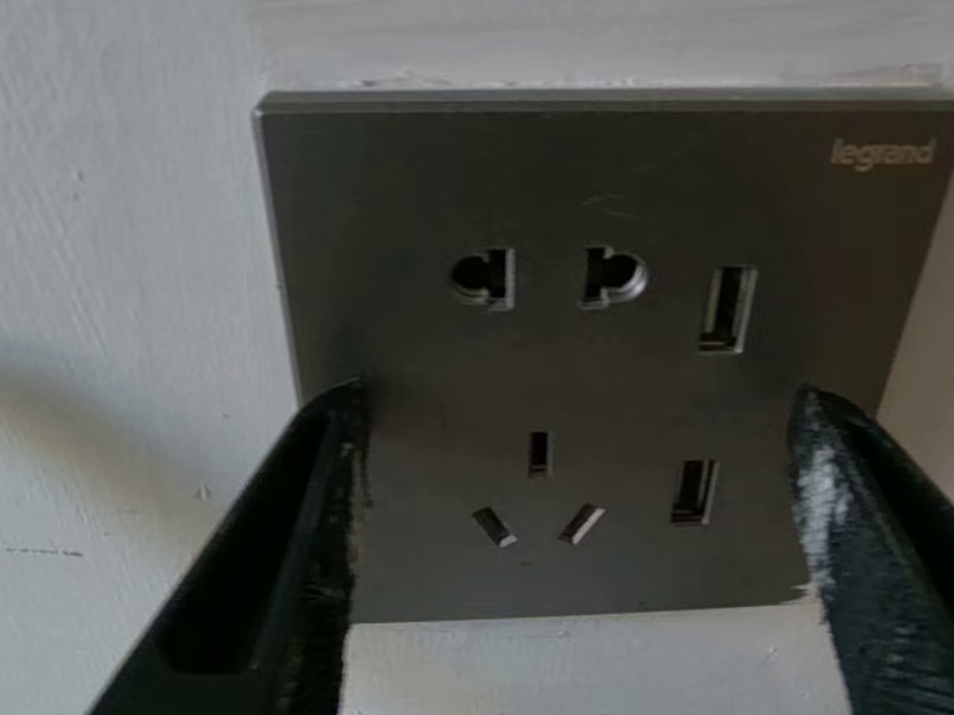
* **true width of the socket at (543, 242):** 7.9 centimetres
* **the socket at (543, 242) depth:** 10.4 centimetres
